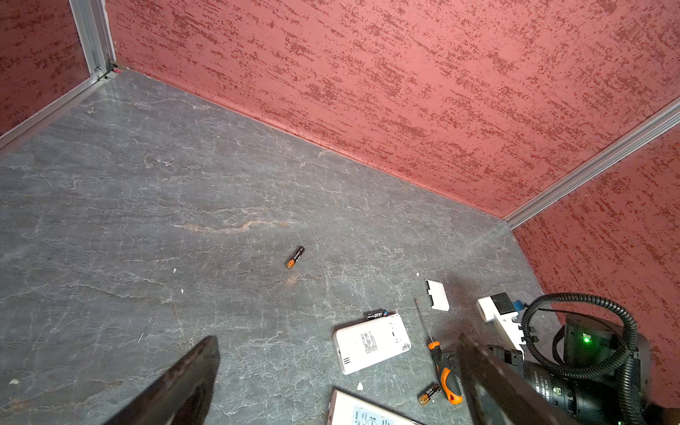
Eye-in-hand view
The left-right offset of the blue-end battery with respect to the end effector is 0.077 m right.
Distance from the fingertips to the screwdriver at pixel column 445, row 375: 0.380 m.
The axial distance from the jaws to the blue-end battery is 0.225 m.
